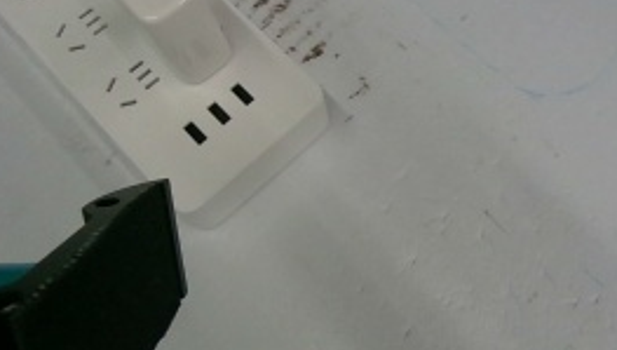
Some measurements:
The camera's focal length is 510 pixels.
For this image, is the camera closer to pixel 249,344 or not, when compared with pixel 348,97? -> Yes.
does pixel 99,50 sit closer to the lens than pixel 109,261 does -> No.
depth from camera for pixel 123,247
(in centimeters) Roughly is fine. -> About 8 cm.
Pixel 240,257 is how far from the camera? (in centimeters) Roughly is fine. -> About 25 cm.
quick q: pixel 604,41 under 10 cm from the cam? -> No.
